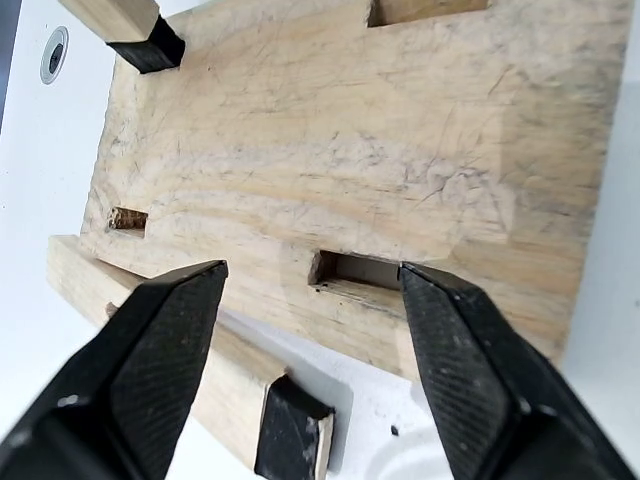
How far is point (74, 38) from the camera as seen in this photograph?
271 millimetres

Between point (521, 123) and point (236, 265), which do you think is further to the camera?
point (236, 265)

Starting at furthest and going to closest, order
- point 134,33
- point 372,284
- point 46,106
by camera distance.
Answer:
point 46,106
point 134,33
point 372,284

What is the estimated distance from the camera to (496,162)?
87 mm

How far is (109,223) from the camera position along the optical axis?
7.10 inches

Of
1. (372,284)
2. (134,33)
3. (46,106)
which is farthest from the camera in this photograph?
(46,106)

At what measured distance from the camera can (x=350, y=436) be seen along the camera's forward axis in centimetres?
12.1

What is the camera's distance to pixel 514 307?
0.275 ft

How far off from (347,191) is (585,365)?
0.297 ft

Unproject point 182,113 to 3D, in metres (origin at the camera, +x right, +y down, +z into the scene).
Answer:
(-0.070, -0.072, 0.154)

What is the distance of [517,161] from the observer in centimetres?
8.4

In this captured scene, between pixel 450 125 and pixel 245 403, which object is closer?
pixel 450 125

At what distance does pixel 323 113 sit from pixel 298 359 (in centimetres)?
10.4

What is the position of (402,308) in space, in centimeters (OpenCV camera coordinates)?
(2.7, 1.7, 10.0)

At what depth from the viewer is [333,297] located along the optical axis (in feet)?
0.358

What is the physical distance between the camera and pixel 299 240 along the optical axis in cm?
11.7

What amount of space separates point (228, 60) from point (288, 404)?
0.155 metres

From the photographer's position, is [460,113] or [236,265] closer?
[460,113]

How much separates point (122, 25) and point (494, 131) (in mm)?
181

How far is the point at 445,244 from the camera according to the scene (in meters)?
0.092

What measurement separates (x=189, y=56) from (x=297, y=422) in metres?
0.184

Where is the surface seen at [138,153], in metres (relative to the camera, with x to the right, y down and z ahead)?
(-0.101, -0.057, 0.169)

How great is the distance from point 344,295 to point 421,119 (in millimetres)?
64
